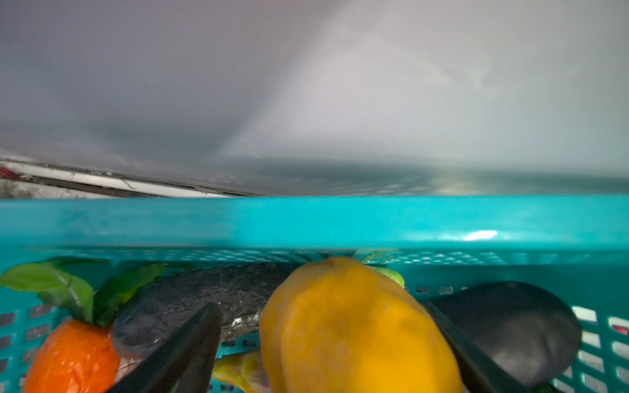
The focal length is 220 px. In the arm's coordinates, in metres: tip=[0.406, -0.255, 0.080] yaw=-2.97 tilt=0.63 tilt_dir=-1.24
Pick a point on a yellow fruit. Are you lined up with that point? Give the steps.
Yellow fruit: at (354, 327)
Spot straight below the gripper: (314, 315)
Error right in the image ≈ 0.016 m
Error up in the image ≈ 0.008 m (as if seen from straight overhead; perspective puts the point's pixel below the landing spot)
Image right, in the arm's axes = (cos(yaw), sin(yaw)) = (cos(-2.97), sin(-2.97)) = (-0.985, -0.171)
Image up, in the arm's axes = (-sin(yaw), cos(yaw)) = (0.171, -0.985)
Move = error right × image right + error up × image up = 0.016 × (-0.985, -0.171) + 0.008 × (0.171, -0.985) = (-0.014, -0.011) m
Target = tip + move = (0.406, -0.255) + (-0.014, -0.011) = (0.392, -0.266) m
Distance to move = √((-0.014)² + (-0.011)²) = 0.018 m
Lined up (within 0.02 m)? 0.018 < 0.02, so yes
